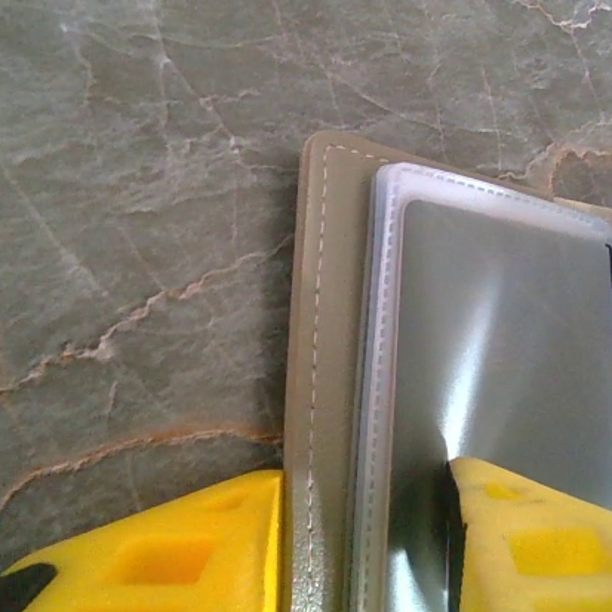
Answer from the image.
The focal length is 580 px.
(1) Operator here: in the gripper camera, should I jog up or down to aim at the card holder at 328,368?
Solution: up
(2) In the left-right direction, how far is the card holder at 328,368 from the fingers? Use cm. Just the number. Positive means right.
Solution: -0.7
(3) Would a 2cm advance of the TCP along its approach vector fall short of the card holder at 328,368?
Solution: no
